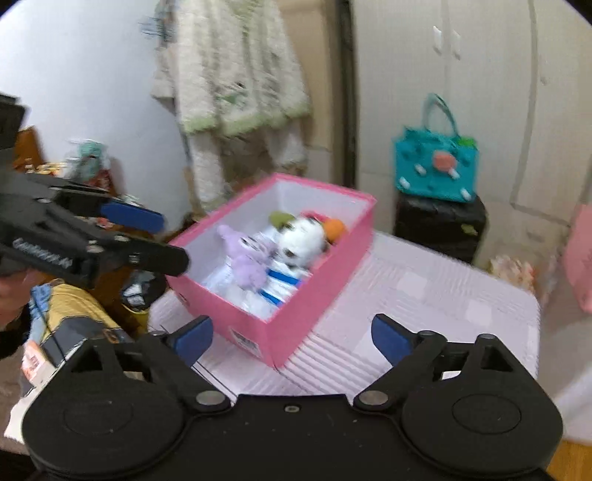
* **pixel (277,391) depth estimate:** 311 millimeters
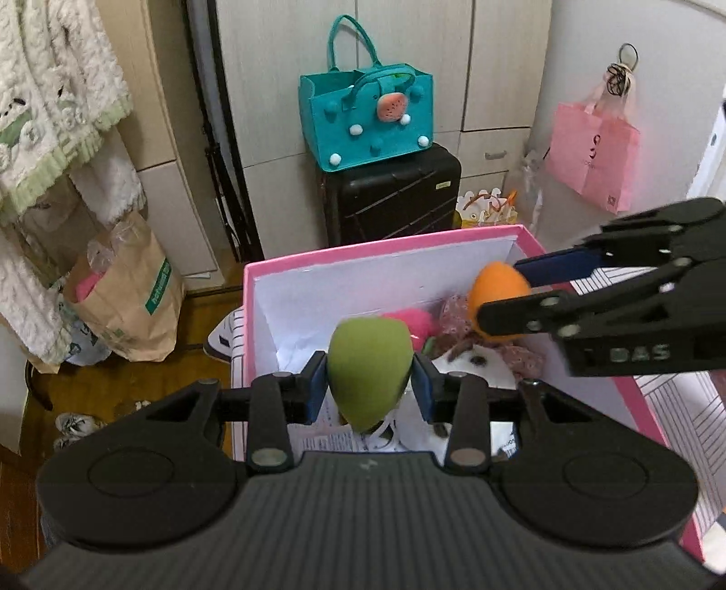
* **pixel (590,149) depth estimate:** 796 millimeters
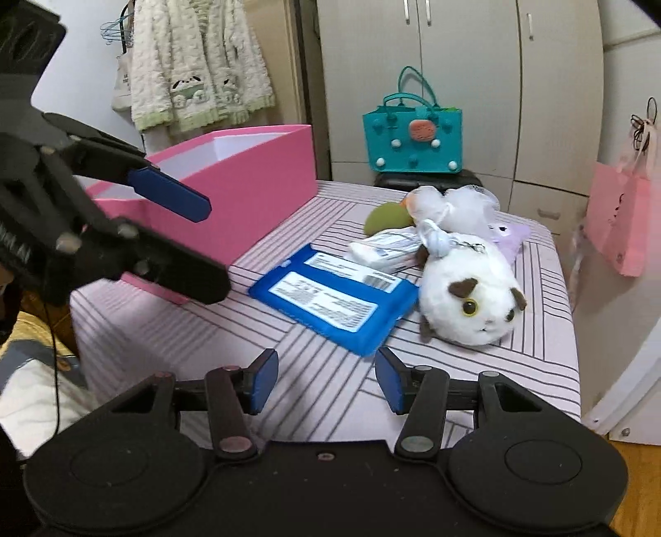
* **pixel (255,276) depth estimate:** 302 millimeters
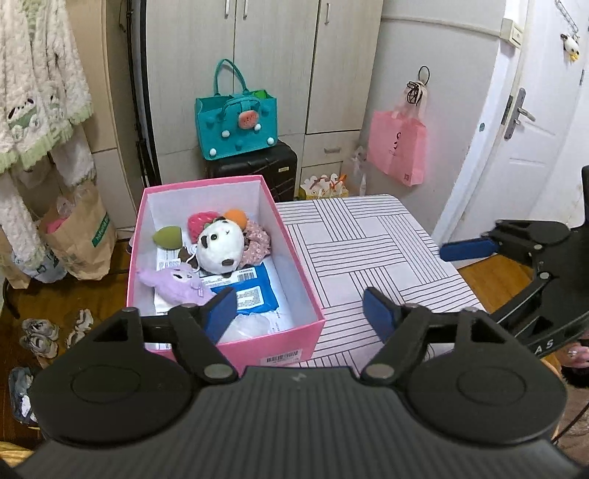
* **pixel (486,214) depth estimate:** 1090 millimeters
